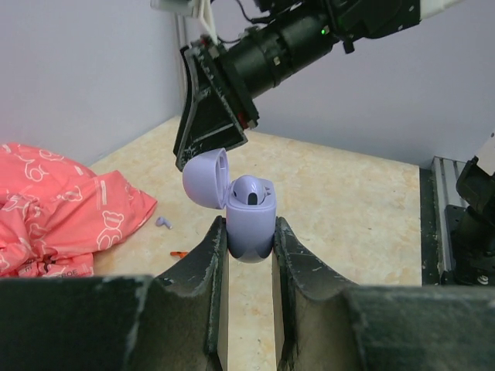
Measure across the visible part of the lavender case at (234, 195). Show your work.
Actual size ≈ 4.6 cm
Edges: (203, 153), (272, 245)
Size in the image = √((272 - 203)² + (245 - 153)²) = 115 px
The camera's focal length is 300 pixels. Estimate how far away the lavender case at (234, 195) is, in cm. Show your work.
Depth = focal length × actual size / size in the image = 300 × 4.6 / 115 = 12.0 cm
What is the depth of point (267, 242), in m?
0.117
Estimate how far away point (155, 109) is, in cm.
86.8
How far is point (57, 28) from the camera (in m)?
0.561
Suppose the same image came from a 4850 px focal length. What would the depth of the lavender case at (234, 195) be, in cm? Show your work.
Depth = focal length × actual size / size in the image = 4850 × 4.6 / 115 = 194.0 cm
